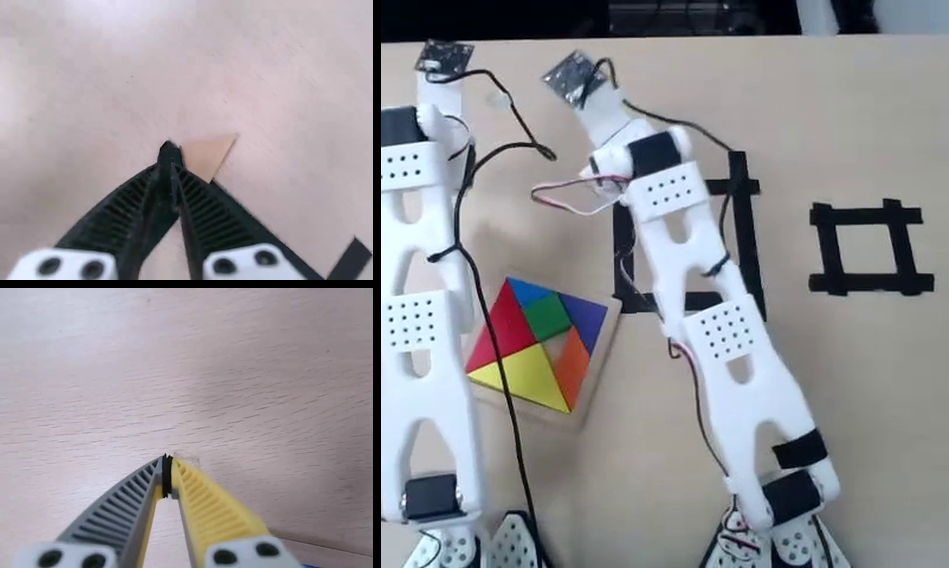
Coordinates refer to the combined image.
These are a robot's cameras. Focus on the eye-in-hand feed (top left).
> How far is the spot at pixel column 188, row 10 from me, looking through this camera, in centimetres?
around 16.7 cm
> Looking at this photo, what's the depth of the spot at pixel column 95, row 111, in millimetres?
around 154 mm
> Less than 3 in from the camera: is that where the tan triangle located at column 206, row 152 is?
no
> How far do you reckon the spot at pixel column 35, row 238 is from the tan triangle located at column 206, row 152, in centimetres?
around 10.7 cm
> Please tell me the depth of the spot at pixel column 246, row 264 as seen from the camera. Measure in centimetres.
around 7.4 cm
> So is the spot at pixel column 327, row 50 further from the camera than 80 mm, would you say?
yes
